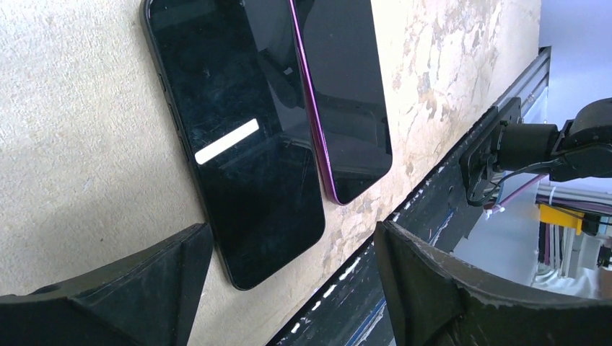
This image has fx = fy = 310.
Identify whichever of point <576, 81> and point <198, 101> lies farther from the camera.
A. point <576, 81>
B. point <198, 101>
A
depth of point <513, 50>
A. 44 centimetres
B. 30 centimetres
A
Distance between point <6, 147> and point <576, 81> please
A. 113 centimetres
B. 50 centimetres
C. 33 centimetres
D. 75 centimetres
D
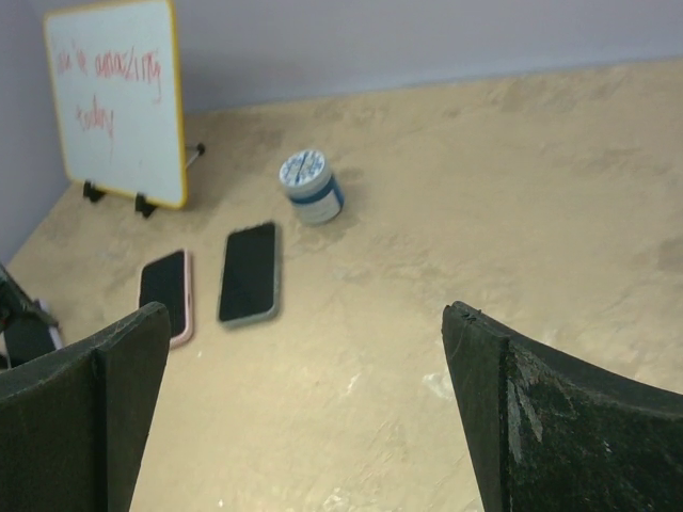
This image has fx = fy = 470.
Identify whichever of point <537, 377> and point <9, 42> lies farther from the camera.
A. point <537, 377>
B. point <9, 42>
B
depth of point <424, 469>
A. 19 centimetres
B. 38 centimetres
B
Distance between point <572, 431> and point <118, 132> please
A. 75 centimetres
B. 114 centimetres
A
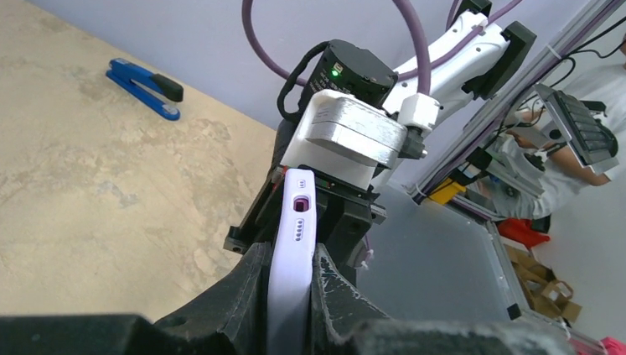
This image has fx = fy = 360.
Identify whichever of point <540, 274> and point <32, 223> lies farther from the camera.
A. point <32, 223>
B. point <540, 274>
B
depth of point <585, 237>
A. 184 centimetres
B. 261 centimetres
C. 528 centimetres
D. 371 centimetres
B
Distance between point <540, 274> and point <286, 196> please
A. 317 centimetres
B. 509 centimetres
A
